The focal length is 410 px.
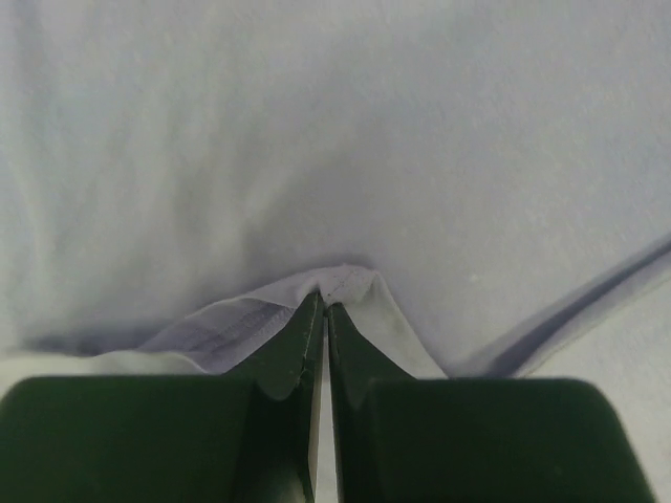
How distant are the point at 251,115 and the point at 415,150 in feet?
0.181

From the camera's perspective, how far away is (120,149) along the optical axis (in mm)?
149

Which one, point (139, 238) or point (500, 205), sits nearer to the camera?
point (500, 205)

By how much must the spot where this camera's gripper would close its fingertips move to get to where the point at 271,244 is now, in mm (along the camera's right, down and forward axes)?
(-20, -22, 6)

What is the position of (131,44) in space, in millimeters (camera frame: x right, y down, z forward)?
(-64, -69, 133)

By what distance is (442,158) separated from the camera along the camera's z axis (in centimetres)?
13.1

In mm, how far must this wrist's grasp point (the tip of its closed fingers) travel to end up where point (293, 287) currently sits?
13

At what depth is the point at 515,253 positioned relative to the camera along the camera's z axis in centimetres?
14.0

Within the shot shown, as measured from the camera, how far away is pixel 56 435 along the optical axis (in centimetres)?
3.1

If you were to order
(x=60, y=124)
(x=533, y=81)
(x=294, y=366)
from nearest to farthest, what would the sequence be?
(x=294, y=366) < (x=533, y=81) < (x=60, y=124)

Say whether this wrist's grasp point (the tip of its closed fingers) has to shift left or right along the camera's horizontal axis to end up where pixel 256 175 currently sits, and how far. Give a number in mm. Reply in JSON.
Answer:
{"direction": "left", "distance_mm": 24}

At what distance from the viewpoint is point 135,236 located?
164 millimetres

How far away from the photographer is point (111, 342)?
0.192m

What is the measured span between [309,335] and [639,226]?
111 millimetres

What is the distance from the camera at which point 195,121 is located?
14.0 cm

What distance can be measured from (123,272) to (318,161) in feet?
0.323

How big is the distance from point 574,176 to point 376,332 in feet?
0.278

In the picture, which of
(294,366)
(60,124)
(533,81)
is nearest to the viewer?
(294,366)

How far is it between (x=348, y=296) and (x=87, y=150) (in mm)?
111

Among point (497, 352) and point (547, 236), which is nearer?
point (547, 236)

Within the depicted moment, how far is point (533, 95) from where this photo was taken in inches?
4.70

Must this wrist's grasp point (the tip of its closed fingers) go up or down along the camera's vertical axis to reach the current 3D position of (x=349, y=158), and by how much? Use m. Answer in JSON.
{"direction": "up", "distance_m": 0.050}

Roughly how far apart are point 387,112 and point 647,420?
15.5cm

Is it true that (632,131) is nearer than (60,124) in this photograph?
Yes

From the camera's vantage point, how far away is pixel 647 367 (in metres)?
0.149

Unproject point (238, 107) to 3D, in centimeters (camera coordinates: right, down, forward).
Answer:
(-2.9, -4.9, 13.5)

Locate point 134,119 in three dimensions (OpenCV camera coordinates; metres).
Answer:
(-0.068, -0.048, 0.143)
